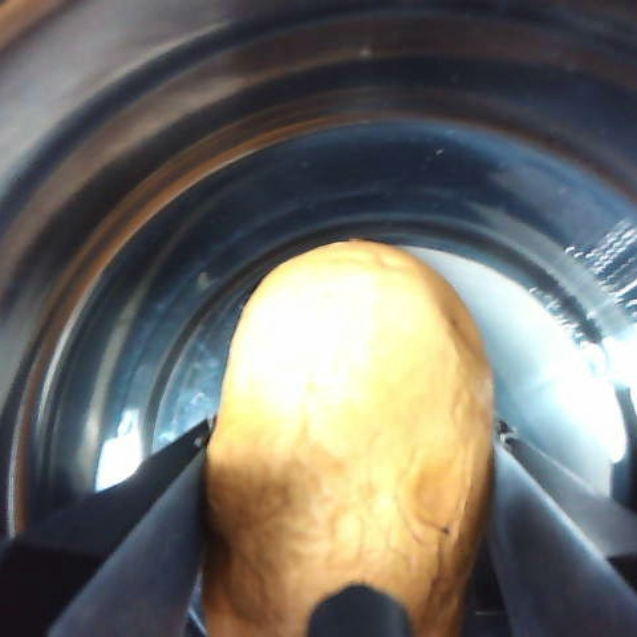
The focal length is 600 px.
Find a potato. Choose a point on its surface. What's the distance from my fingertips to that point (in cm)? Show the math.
Where the fingertips would meet: at (348, 431), depth ≈ 13.4 cm
Potato: at (348, 463), depth ≈ 9.3 cm
Ahead = object depth - fingertip depth = 9.3 - 13.4 = -4.1 cm
Right of the fingertips ≈ 0.0 cm
Down from the fingertips ≈ -0.3 cm
Distance = √(ahead² + right² + down²) = √((-4.1)² + 0.0² + (-0.3)²) = 4.1 cm
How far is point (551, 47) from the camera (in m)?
0.124
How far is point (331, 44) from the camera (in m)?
0.133
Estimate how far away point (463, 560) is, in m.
0.098
